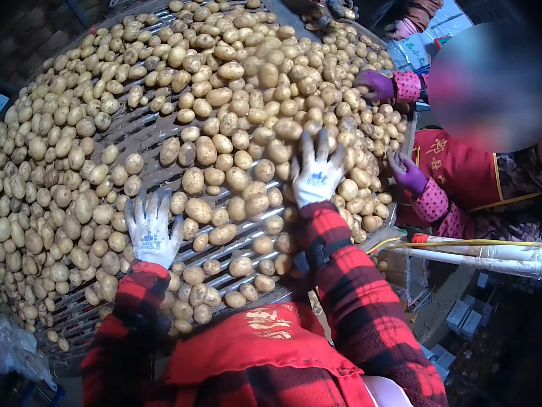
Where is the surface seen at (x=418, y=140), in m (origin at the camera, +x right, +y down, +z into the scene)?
(0.529, -0.232, 0.586)

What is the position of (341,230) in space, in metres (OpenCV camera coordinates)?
(0.134, 0.050, 0.376)

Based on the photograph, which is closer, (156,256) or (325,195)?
(156,256)

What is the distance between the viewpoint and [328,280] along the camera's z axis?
34.2 cm

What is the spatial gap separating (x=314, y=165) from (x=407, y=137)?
0.48 m

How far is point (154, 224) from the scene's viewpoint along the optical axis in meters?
0.36

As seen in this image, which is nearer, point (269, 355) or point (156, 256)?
point (269, 355)

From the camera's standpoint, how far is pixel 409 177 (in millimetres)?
464

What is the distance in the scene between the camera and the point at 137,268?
31.6 cm

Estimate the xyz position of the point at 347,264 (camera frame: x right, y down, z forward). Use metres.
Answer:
(0.129, 0.102, 0.324)

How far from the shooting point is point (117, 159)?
1.286ft

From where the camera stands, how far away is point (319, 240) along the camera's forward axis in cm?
37.8

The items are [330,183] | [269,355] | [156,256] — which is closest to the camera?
[269,355]

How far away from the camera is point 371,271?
1.005ft

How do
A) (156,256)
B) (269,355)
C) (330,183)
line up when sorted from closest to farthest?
(269,355) → (156,256) → (330,183)

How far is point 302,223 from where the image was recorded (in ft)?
1.37

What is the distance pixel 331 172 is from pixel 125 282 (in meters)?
0.47

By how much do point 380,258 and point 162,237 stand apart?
2.597 feet

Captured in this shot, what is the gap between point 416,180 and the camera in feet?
1.49

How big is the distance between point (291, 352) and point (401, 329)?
15.1cm

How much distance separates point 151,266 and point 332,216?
1.165 ft

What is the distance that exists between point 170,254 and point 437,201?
648mm
